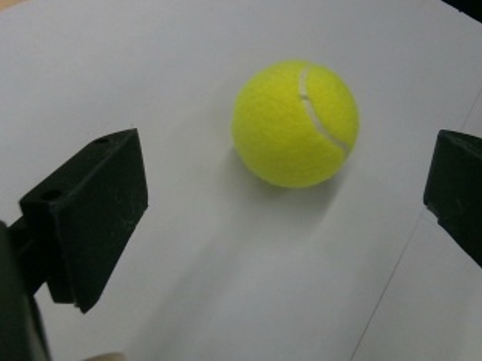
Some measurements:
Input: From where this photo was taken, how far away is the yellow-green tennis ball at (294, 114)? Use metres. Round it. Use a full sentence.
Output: The estimated depth of the yellow-green tennis ball at (294, 114) from the camera is 0.15 metres.
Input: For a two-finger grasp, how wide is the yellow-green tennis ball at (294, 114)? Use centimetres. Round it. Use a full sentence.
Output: The yellow-green tennis ball at (294, 114) has a width of 6 centimetres.
